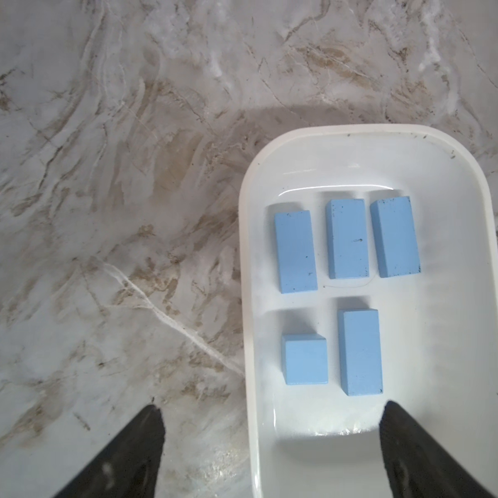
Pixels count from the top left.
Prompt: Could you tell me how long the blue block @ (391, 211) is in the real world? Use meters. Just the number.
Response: 0.06

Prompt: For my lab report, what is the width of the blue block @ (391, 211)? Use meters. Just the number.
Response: 0.03

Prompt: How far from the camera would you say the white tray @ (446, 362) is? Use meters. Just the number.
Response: 0.22

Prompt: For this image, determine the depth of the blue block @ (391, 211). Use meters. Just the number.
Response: 0.23

